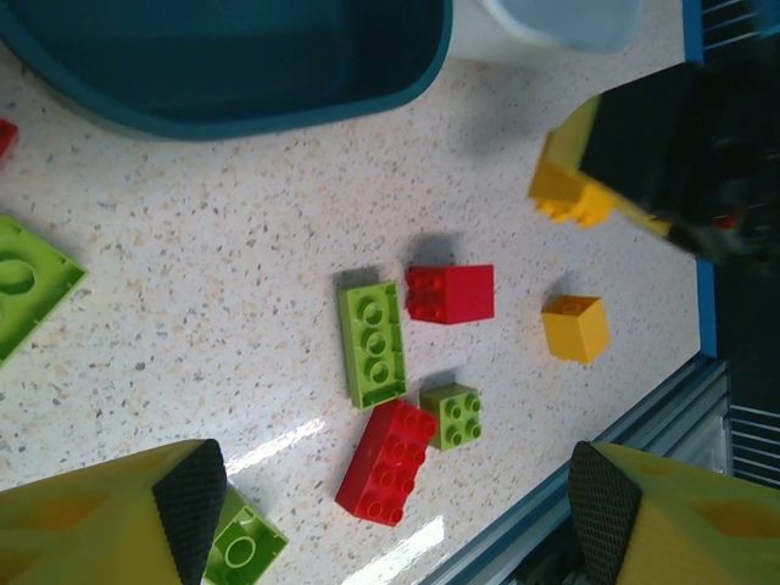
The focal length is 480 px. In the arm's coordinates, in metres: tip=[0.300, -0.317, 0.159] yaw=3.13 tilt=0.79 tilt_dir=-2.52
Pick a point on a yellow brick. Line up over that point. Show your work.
Yellow brick: pixel (575, 319)
Where the gripper would land: (190, 360)
Offset right in the image: about 0.252 m
Offset up in the image: about 0.004 m
Image right, in the arm's axes = (cos(yaw), sin(yaw)) = (cos(3.13), sin(3.13)) = (-1.000, 0.012)
Image up, in the arm's axes = (-sin(yaw), cos(yaw)) = (-0.012, -1.000)
Move = offset right * image right + offset up * image up = 0.252 * (-1.000, 0.012) + 0.004 * (-0.012, -1.000) = (-0.252, -0.001) m
Goal = tip + move = (0.300, -0.317) + (-0.252, -0.001) = (0.048, -0.318) m
Length of the move = sqrt((-0.252)^2 + (-0.001)^2) = 0.252 m
Lined up before moving (within 0.02 m)? 0.252 >= 0.02, so no
